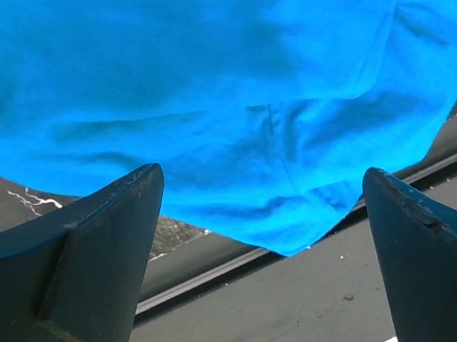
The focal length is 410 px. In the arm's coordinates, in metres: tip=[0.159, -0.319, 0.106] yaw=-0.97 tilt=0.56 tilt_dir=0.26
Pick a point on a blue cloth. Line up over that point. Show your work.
Blue cloth: pixel (240, 29)
Going straight down, the gripper lands at: (237, 119)
Offset right in the picture ≈ 0.002 m
Offset up in the picture ≈ 0.047 m
Picture right, in the arm's axes = (cos(yaw), sin(yaw)) = (cos(-0.97), sin(-0.97)) = (0.565, -0.825)
Picture up, in the arm's axes = (-sin(yaw), cos(yaw)) = (0.825, 0.565)
Move = offset right × picture right + offset up × picture up = 0.002 × (0.565, -0.825) + 0.047 × (0.825, 0.565) = (0.040, 0.025) m
Goal = tip + move = (0.159, -0.319) + (0.040, 0.025) = (0.199, -0.294) m
Distance to move = √(0.040² + 0.025²) = 0.047 m
Lined up to begin with (within 0.02 m)? 0.047 ≥ 0.02, so no
